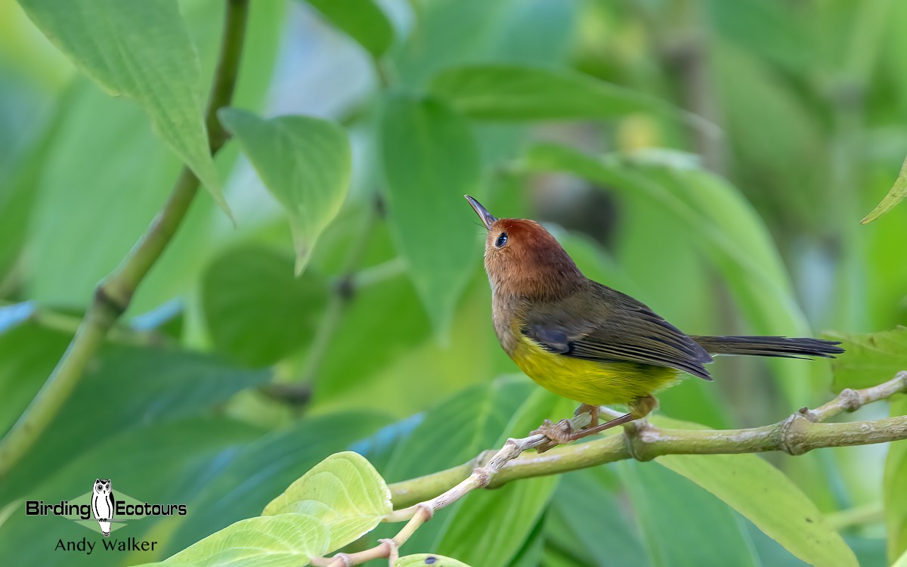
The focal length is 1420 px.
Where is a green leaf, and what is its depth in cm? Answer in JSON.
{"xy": [535, 94], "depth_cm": 44.4}
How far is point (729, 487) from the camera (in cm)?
34.3
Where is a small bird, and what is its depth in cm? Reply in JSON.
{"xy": [595, 331], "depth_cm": 40.3}
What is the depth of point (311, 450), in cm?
41.1
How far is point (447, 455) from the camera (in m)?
0.384
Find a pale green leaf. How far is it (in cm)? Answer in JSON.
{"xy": [706, 231], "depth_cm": 44.6}
